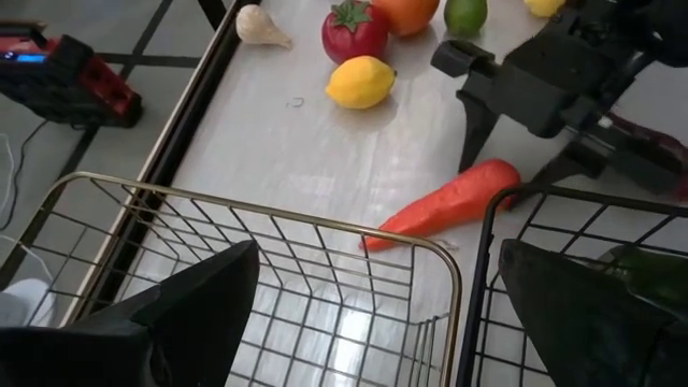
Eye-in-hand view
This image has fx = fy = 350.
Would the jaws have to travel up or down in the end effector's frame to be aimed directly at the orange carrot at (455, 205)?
down

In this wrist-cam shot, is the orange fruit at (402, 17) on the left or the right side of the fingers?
right

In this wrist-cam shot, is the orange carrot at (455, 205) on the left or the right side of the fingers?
right

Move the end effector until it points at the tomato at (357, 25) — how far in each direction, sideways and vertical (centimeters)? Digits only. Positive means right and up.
(-0.1, 10.0)

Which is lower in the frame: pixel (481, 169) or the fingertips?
the fingertips

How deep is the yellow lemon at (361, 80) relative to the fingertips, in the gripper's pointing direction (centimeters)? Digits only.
26.8

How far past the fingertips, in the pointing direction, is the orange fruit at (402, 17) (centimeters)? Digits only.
32.3

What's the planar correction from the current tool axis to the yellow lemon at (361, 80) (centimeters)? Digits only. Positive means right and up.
(0.3, 4.7)

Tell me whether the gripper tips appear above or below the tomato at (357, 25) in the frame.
below

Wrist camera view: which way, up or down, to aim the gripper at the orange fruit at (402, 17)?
up

